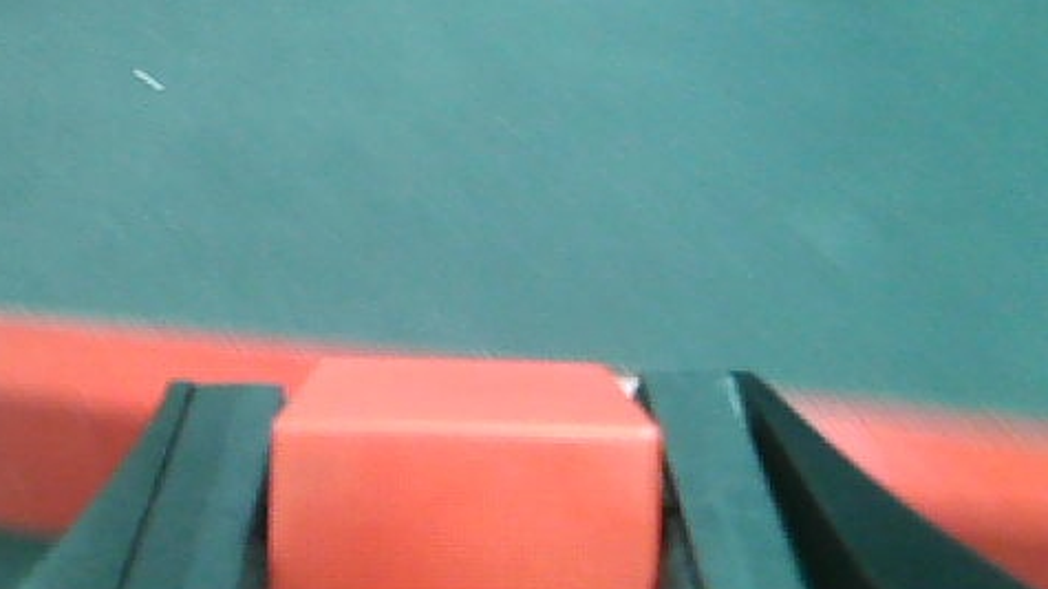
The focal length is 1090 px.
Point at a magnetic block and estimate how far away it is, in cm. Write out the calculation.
Pixel: (464, 508)
Endpoints: (272, 539), (658, 539)
Apparent size = 658 - 272 = 386 px
Actual size ≈ 3.2 cm
Distance = focal length * actual size / apparent size = 1090 * 3.2 / 386 = 9.0 cm
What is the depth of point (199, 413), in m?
0.099
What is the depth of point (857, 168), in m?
0.508
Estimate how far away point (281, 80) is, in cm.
55.0
